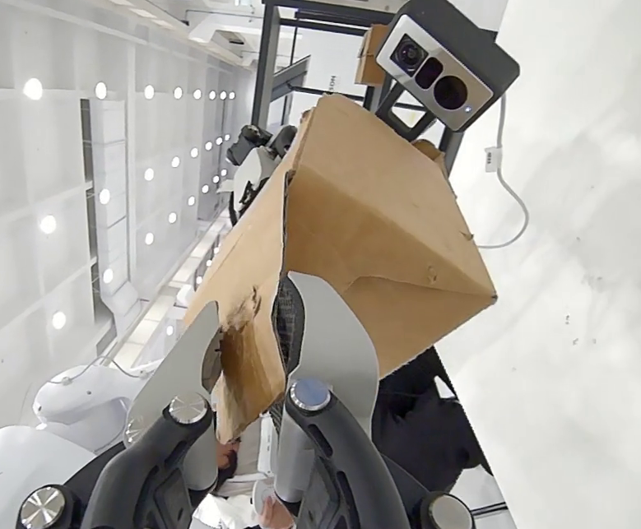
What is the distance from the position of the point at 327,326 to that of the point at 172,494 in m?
0.054

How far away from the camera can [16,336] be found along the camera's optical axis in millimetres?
3522

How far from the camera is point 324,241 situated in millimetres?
129

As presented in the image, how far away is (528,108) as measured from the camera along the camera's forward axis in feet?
1.544

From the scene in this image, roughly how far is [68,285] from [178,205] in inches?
89.03

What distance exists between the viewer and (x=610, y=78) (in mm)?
347

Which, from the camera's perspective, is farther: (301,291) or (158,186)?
(158,186)

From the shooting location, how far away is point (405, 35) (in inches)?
8.63

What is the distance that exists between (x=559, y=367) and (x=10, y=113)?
447.2cm

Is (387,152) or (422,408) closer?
(387,152)

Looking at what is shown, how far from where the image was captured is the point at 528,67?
0.485 m

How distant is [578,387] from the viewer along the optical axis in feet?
1.021

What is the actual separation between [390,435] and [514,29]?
0.785 metres

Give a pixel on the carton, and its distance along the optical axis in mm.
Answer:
(366, 239), 128 mm

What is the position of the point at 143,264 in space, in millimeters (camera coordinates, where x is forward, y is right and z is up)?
(5421, -2642, -22)

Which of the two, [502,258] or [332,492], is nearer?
[332,492]

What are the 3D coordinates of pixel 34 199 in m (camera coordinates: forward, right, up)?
(3.588, -2.888, 0.653)

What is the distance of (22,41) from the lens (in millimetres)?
3305
